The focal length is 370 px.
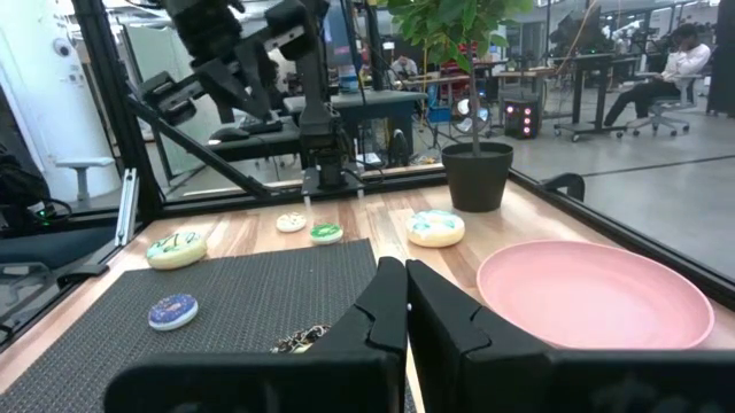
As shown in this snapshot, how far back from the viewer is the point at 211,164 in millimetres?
711

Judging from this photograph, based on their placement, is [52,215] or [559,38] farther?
[559,38]

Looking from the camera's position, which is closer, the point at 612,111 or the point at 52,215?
the point at 52,215

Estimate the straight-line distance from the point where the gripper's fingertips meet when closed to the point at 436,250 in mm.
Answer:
405

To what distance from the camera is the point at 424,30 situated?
53.6cm

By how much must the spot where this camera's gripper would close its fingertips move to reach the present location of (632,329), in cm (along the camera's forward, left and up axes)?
(21.4, -21.9, -8.7)

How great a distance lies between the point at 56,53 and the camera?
8.901 feet

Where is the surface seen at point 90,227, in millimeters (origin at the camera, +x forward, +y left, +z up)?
(696, 528, -35)

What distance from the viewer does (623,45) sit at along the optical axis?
298.1 centimetres

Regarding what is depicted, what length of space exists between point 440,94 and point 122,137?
135.41 inches

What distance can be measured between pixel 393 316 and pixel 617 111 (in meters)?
3.754

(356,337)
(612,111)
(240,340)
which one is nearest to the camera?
(356,337)

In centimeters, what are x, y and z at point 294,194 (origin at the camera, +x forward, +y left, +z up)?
(75.2, 15.1, 3.0)

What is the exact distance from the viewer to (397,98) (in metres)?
1.305

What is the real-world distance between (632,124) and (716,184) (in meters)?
0.737

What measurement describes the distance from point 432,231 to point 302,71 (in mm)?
382

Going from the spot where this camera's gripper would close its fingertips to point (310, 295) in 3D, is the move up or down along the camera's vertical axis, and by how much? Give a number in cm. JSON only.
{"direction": "down", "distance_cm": 8.1}

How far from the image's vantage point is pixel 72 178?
2.512 m

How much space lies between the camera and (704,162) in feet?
9.258

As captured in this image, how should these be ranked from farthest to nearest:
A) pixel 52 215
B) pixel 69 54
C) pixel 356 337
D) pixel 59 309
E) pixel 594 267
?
pixel 69 54 → pixel 52 215 → pixel 59 309 → pixel 594 267 → pixel 356 337

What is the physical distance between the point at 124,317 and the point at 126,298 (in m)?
0.045

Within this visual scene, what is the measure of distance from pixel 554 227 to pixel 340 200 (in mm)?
385

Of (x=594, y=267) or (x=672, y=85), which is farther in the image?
(x=672, y=85)

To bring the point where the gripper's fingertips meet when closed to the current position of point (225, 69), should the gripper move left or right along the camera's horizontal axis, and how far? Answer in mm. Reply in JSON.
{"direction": "left", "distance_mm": 150}

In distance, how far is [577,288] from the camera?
0.387 meters

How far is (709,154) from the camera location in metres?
2.865

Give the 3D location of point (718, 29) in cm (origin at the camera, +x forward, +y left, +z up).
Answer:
(267.0, -251.2, 130.0)
